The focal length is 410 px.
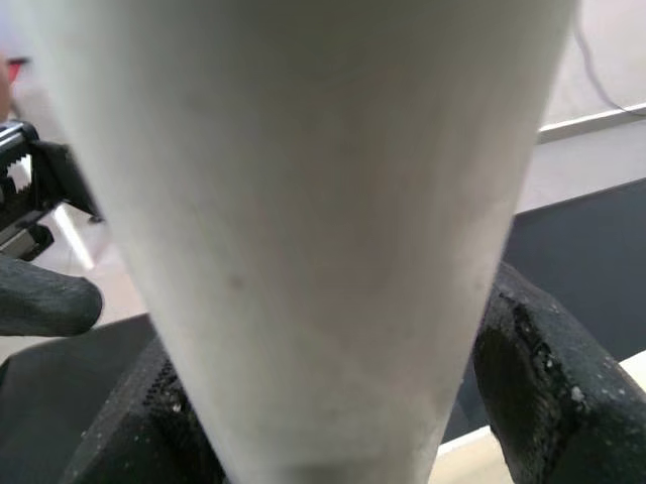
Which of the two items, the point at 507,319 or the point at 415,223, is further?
the point at 507,319

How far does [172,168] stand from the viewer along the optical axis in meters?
0.04

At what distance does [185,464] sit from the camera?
61 millimetres

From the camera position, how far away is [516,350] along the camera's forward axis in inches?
2.58

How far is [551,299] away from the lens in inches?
2.73

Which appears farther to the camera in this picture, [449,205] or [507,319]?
[507,319]

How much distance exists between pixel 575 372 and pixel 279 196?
0.162ft

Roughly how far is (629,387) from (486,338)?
0.02m

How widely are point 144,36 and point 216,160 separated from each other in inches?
0.46

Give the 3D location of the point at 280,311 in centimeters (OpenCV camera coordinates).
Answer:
(-0.5, 0.8, 4.9)

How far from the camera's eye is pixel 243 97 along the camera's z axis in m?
0.04

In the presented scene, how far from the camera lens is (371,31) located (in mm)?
33

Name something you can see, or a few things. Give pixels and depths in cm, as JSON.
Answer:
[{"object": "leg", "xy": [303, 202], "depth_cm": 4.2}]

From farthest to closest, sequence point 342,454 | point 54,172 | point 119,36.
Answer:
1. point 54,172
2. point 342,454
3. point 119,36

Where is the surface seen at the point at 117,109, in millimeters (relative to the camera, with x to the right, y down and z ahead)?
(-19, -12, 37)

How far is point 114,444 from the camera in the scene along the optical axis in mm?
56

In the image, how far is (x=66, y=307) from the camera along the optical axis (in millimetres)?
114
